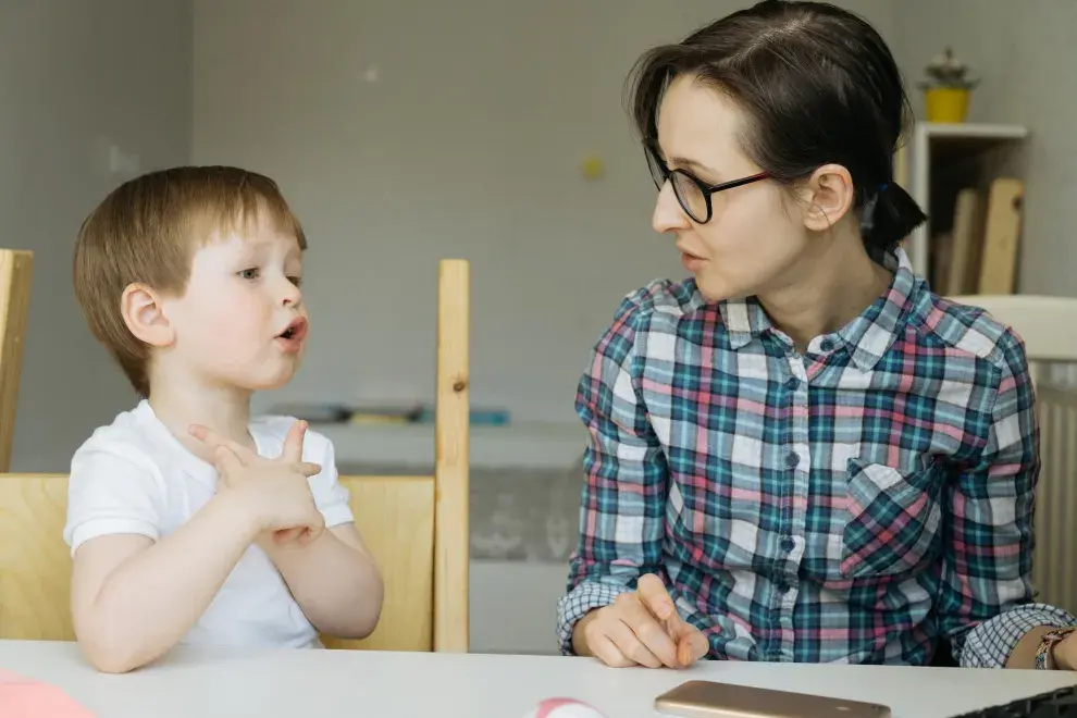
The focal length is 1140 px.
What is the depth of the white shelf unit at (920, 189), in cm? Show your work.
Edges: (1025, 126), (918, 275)
Real size: about 39.9 cm
Apparent size = sqrt((1025 - 918)^2 + (275 - 126)^2) = 183 px
Depth = focal length * real size / apparent size = 1140 * 39.9 / 183 = 248.6 cm
